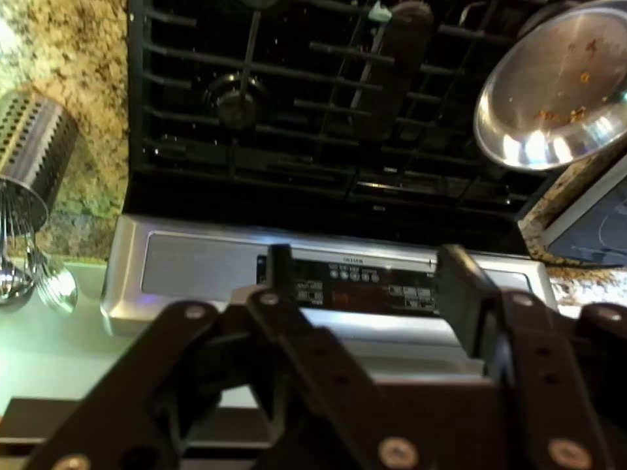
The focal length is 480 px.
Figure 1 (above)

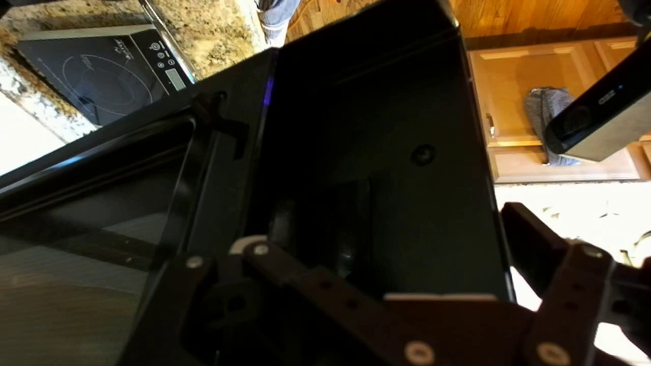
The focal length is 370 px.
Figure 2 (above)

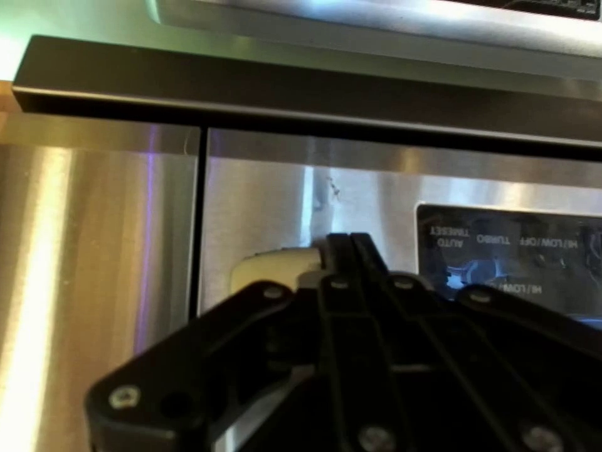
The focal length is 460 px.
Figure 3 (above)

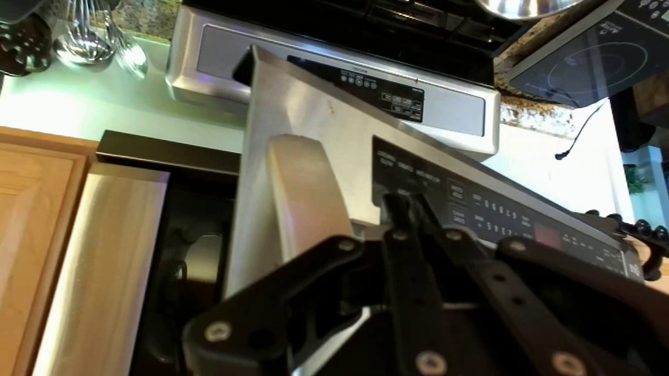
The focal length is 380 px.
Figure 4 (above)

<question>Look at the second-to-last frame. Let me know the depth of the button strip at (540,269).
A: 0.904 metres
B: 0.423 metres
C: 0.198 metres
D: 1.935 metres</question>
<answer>C</answer>
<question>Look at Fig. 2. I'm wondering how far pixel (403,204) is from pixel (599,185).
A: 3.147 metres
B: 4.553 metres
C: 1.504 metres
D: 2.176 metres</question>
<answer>C</answer>
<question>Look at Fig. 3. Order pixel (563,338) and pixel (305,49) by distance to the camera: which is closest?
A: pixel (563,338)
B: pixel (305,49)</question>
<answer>A</answer>
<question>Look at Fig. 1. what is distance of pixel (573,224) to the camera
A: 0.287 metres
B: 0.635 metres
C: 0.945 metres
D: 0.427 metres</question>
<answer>C</answer>
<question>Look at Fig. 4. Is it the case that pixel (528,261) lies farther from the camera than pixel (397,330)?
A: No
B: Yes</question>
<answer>B</answer>
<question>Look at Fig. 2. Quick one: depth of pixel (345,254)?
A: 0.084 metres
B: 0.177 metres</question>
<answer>B</answer>
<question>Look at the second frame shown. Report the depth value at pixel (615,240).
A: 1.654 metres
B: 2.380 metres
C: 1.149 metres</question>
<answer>A</answer>
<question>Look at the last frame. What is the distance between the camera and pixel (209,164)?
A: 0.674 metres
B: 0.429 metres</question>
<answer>B</answer>
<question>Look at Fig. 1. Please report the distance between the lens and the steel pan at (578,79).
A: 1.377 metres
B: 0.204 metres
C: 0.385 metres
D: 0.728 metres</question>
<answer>D</answer>
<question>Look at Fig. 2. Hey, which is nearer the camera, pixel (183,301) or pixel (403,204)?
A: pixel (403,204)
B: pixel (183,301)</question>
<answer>B</answer>
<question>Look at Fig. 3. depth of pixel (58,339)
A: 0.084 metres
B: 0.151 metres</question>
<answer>B</answer>
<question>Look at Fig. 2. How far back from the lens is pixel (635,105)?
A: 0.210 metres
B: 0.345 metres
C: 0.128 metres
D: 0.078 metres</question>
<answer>A</answer>
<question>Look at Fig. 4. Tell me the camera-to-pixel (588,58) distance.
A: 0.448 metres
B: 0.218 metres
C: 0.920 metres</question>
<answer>C</answer>
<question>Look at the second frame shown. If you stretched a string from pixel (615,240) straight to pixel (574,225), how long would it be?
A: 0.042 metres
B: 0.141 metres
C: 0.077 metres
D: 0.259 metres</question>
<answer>D</answer>
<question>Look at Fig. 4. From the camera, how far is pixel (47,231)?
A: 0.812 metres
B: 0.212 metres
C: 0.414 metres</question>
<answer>C</answer>
